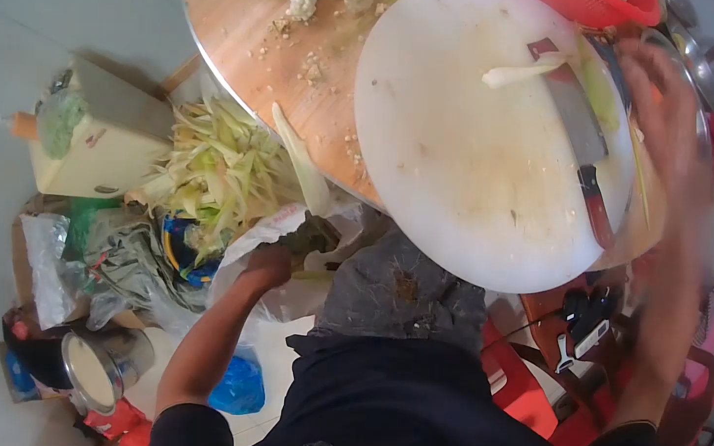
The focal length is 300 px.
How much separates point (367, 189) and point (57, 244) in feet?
3.731

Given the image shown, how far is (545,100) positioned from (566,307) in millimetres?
612

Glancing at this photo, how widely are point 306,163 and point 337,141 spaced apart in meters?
0.045

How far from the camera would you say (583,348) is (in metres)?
0.661

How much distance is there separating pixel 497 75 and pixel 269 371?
47.82 inches

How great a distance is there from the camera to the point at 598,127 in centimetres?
30.3

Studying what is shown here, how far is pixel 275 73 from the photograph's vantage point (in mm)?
341

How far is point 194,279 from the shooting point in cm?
82.0

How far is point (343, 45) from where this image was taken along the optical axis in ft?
1.109

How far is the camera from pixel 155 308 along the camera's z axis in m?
0.804

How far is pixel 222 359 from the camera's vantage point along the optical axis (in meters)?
0.374

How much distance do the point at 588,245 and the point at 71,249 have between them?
144.0 cm

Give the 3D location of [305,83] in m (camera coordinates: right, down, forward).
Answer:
(-0.061, -0.172, 0.341)

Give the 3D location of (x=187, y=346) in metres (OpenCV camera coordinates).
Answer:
(-0.231, 0.177, 0.349)

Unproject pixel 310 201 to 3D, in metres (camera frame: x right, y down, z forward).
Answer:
(-0.053, -0.025, 0.348)

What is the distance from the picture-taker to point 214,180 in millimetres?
761

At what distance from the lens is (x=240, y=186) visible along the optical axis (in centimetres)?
72.1
